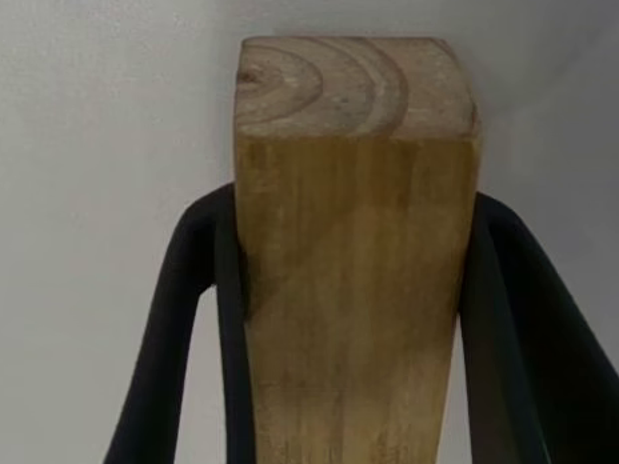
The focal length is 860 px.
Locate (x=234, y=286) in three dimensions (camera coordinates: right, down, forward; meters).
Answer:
(-0.009, 0.006, 0.103)

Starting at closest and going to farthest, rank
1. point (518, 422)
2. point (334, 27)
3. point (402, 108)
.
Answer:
point (518, 422), point (402, 108), point (334, 27)

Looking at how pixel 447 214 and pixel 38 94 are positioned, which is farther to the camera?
pixel 38 94

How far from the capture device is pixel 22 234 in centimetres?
15.7

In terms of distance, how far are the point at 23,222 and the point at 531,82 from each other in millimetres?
92

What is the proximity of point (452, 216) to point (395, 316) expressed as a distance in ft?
0.053

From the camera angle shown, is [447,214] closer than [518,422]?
No

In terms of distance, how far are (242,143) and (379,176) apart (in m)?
0.017

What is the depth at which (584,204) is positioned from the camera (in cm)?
13.5

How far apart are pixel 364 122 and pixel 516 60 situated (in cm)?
3.6

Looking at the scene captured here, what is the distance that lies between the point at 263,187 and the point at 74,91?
2.09 inches

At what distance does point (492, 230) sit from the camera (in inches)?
4.41

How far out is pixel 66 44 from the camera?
0.138 m

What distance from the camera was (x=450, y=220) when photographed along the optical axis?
10.6 centimetres

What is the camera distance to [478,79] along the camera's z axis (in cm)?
12.9

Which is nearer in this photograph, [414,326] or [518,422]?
[518,422]

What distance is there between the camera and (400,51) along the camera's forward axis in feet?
0.410

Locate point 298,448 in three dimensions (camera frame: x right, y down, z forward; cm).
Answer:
(-0.2, 3.2, 12.5)

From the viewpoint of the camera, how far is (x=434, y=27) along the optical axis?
0.414ft

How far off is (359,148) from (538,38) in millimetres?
40

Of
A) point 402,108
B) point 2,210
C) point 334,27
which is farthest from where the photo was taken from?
point 2,210

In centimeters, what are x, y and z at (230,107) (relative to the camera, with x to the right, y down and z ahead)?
(-1.3, -2.0, 13.8)

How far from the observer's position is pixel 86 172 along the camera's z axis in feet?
0.488
